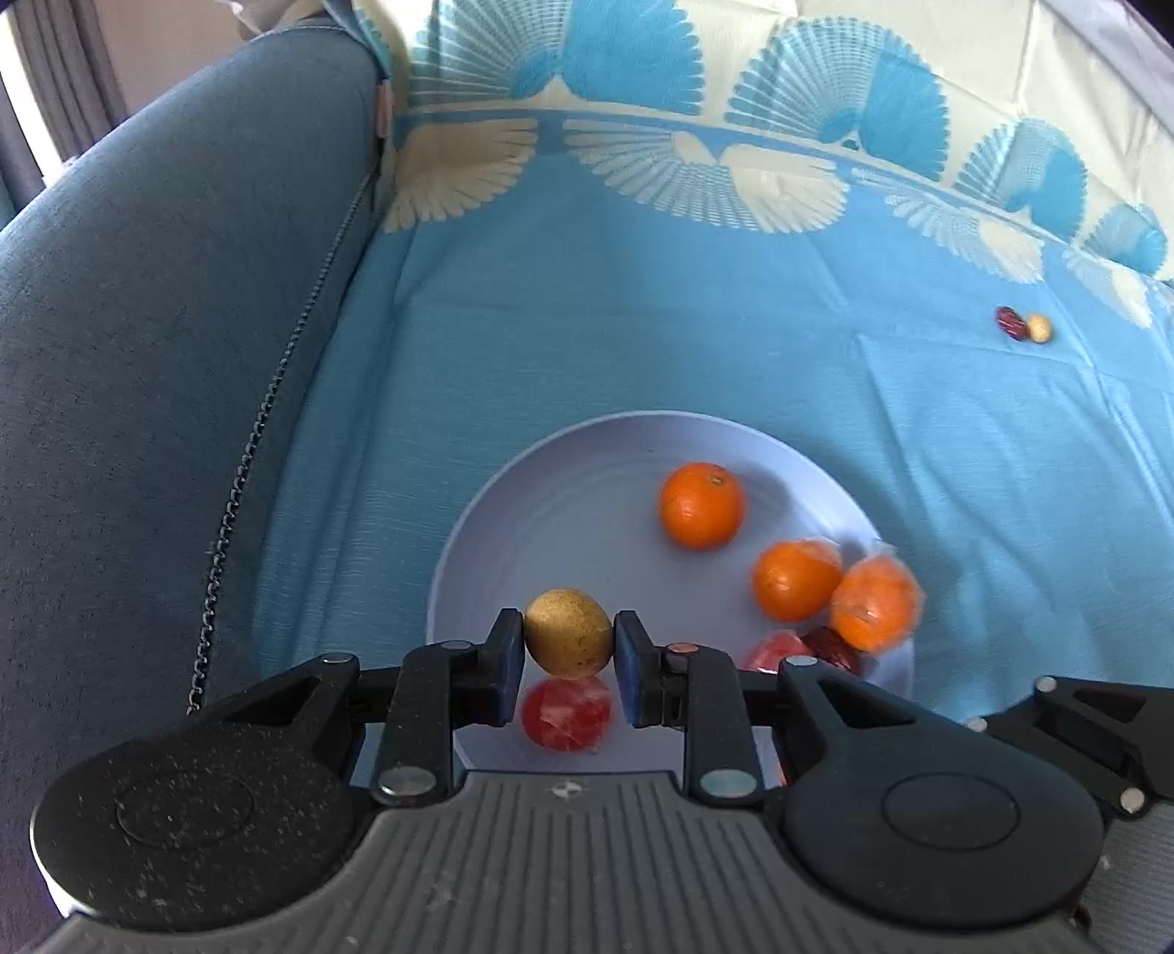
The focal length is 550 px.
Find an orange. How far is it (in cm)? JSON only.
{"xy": [703, 501], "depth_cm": 21.8}
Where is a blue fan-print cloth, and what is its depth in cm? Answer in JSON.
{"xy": [780, 266], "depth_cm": 34.9}
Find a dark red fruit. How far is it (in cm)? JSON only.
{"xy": [1009, 319], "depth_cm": 32.6}
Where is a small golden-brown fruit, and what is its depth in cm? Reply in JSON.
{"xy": [569, 627], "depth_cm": 13.4}
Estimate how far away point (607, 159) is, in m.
0.406
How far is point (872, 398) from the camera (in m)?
0.291
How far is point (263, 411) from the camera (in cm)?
22.4
